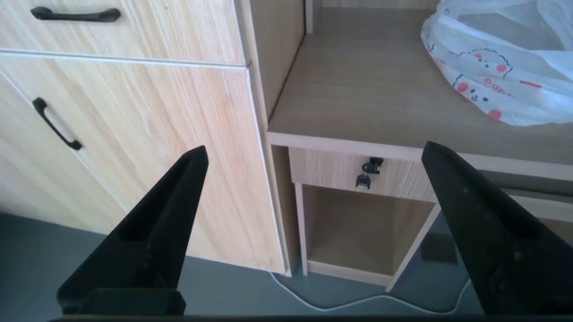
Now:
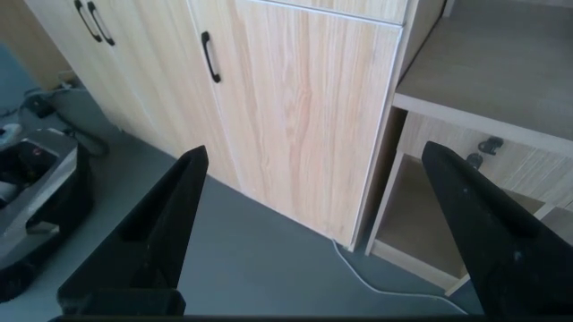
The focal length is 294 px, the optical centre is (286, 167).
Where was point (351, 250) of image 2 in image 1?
[289, 275]
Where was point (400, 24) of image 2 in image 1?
[244, 65]
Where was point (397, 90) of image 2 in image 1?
[269, 128]
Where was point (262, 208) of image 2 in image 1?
[188, 256]
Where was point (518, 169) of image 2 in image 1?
[405, 179]
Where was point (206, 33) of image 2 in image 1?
[39, 100]
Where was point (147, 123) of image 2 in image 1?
[21, 200]
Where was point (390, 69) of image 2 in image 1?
[253, 110]
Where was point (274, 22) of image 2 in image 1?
[111, 79]
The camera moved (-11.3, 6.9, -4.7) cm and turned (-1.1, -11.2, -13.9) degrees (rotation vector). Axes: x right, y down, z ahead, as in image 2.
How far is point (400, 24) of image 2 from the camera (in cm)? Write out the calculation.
Same point in image 1: (244, 65)
Lens distortion: small
Corrected for the turn = (244, 65) rotated by (1.1, 11.2, 13.9) degrees = (328, 59)
Parallax in x = 328 − 400 = -72 px
Pixels from centre = 328 − 286 = 42 px
Depth = (focal length × move right − pixels from centre × move ahead) ÷ parallax = (294 × (-11.3) − 42 × (-4.7)) ÷ (-72) = (-3322.2 − (-197.4)) ÷ (-72) = -3124.8 ÷ (-72) = 43.4 cm
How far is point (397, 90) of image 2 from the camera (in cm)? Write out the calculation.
Same point in image 1: (269, 128)
Lens distortion: small
Corrected for the turn = (269, 128) rotated by (1.1, 11.2, 13.9) degrees = (337, 126)
Parallax in x = 337 − 397 = -60 px
Pixels from centre = 337 − 286 = 51 px
Depth = (focal length × move right − pixels from centre × move ahead) ÷ parallax = (294 × (-11.3) − 51 × (-4.7)) ÷ (-60) = (-3322.2 − (-239.7)) ÷ (-60) = -3082.5 ÷ (-60) = 51.4 cm
